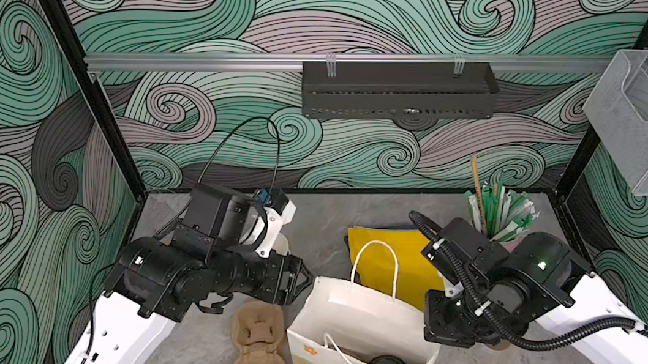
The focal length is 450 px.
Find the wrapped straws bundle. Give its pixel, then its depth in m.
(487, 202), 0.954 m
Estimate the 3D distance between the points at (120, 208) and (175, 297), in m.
0.86
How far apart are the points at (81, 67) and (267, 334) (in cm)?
70.1
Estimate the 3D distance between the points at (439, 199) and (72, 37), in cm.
94.4
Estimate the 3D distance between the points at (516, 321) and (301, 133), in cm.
66.7
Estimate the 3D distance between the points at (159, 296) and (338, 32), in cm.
71.9
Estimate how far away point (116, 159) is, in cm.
115.6
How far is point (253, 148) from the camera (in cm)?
118.5
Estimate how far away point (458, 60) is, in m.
0.95
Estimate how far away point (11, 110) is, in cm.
78.5
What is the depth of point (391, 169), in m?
1.24
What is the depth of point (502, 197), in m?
0.95
